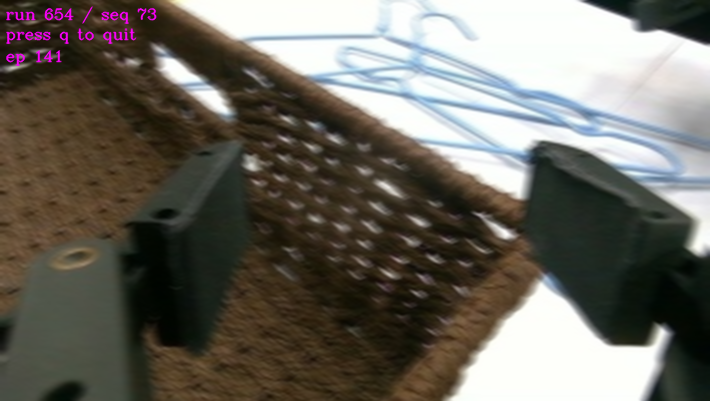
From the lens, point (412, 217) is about fifteen centimetres away.
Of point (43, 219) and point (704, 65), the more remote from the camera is point (704, 65).
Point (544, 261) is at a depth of ten centimetres.
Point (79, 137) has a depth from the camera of twenty-nine centimetres.
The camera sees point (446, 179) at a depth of thirteen centimetres.
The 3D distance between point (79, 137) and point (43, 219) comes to seven centimetres.
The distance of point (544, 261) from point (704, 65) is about fifty-one centimetres.
